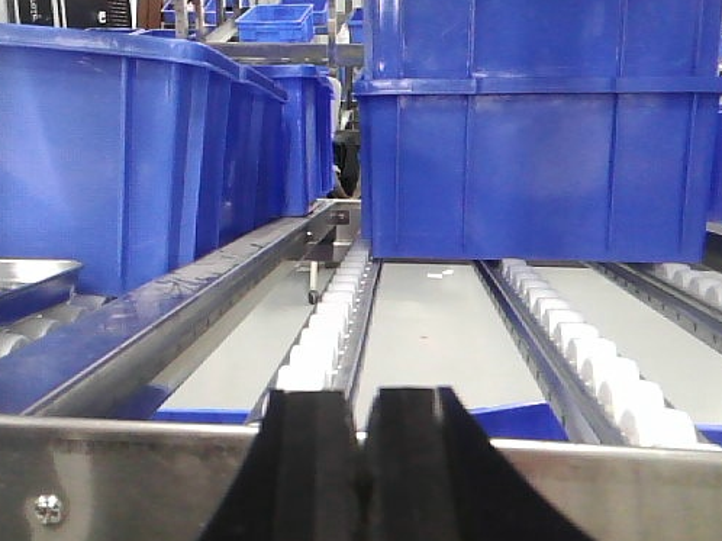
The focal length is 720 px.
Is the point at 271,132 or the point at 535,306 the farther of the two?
the point at 271,132

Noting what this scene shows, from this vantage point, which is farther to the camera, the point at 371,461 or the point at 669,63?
the point at 669,63

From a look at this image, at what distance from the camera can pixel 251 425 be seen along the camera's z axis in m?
0.194

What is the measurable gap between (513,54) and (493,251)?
0.184m

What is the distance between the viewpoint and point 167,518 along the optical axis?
19.5 centimetres

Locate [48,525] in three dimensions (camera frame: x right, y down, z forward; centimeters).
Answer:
(-8.3, 6.8, 19.5)

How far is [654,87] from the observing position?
2.101ft

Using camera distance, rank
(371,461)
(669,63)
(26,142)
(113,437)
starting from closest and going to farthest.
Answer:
(371,461)
(113,437)
(26,142)
(669,63)

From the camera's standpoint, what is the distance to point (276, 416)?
105 mm

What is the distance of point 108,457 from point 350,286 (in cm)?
38.9

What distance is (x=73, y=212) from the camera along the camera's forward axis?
1.572ft

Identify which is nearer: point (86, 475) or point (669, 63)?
point (86, 475)

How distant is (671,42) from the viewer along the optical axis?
25.00 inches

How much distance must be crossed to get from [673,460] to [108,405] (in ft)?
0.645

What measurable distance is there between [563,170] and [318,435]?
611mm

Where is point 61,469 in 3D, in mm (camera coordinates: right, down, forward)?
(-79, 53, 193)

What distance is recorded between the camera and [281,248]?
0.692 metres

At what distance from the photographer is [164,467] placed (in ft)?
0.635

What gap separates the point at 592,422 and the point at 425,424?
0.263 m

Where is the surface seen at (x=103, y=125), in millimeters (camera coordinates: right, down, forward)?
(-165, -93, 458)

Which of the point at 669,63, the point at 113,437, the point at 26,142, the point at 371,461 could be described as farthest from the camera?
the point at 669,63

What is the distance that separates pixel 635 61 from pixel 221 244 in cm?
39.9

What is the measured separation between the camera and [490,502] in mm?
83
